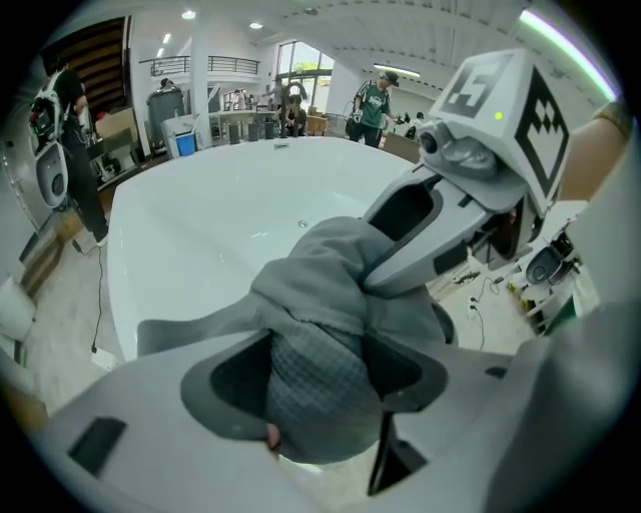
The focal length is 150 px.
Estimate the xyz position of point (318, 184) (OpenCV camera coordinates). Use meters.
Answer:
(0.011, -0.540, 1.081)

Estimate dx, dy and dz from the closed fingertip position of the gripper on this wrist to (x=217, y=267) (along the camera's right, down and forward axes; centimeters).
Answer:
(-41.4, -0.7, 43.7)

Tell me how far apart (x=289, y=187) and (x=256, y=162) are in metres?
0.28

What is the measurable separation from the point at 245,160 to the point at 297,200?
443mm

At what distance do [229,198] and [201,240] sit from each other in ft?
0.73

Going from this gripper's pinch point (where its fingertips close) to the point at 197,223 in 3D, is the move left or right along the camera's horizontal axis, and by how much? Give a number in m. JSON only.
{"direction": "left", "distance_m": 0.489}

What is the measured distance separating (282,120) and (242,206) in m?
0.51

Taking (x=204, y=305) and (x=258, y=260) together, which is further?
(x=258, y=260)

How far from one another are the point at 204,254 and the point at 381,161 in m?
1.28

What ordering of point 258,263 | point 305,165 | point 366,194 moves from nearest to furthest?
1. point 258,263
2. point 305,165
3. point 366,194

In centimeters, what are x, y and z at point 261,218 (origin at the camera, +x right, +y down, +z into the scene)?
(-30.6, -20.3, 78.7)

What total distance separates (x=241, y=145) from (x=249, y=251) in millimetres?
487

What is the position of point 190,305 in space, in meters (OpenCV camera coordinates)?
(-0.433, 0.169, 0.411)

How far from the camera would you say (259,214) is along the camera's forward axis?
2.519 ft

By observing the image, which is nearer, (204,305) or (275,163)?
(204,305)

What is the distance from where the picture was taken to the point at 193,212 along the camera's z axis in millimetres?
477

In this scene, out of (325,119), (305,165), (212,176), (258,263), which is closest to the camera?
(212,176)

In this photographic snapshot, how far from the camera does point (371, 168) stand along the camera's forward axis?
1.05 metres

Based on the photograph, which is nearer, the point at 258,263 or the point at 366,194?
the point at 258,263

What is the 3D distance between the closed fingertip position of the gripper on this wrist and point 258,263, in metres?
0.62

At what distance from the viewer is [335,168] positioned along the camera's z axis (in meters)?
1.16

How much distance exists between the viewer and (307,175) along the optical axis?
37.23 inches

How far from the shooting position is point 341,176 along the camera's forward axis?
119.0 cm

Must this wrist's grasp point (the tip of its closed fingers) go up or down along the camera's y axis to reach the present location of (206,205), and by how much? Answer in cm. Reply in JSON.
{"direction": "up", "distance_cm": 25.7}

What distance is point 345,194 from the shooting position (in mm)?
1227

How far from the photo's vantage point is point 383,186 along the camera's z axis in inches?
41.76

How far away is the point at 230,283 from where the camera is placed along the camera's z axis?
0.54 m
